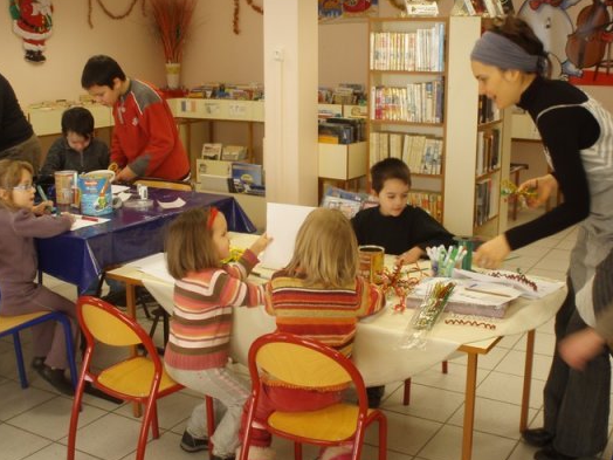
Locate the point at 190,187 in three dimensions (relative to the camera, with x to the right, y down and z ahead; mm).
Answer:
(-655, -237, 4444)

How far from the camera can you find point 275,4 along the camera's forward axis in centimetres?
519

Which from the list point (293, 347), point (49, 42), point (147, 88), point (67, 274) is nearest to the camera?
point (293, 347)

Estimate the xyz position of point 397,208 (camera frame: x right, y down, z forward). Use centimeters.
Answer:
(42, -10, 365)

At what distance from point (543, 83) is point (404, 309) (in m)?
0.88

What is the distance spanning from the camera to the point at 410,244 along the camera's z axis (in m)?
3.64

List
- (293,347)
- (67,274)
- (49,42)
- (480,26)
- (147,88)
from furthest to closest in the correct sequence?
1. (49,42)
2. (480,26)
3. (147,88)
4. (67,274)
5. (293,347)

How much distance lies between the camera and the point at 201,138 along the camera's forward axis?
9841 millimetres

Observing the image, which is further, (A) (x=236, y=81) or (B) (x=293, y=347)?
(A) (x=236, y=81)

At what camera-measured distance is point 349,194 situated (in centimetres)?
456

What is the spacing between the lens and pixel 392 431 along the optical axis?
3.29 m

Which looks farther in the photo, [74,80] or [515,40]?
[74,80]

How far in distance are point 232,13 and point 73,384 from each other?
7051 millimetres

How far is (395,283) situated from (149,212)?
4.65ft

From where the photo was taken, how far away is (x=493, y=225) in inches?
248

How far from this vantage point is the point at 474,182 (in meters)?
5.77

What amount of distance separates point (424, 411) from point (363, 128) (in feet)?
10.1

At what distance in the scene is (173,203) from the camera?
3.92m

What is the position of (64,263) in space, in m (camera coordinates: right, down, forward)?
(-1.05, 0.15, 3.42)

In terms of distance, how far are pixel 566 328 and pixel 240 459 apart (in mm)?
1238

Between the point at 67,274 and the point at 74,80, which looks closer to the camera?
the point at 67,274

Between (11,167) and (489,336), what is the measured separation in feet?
7.04

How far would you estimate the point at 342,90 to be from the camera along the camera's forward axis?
8630 millimetres
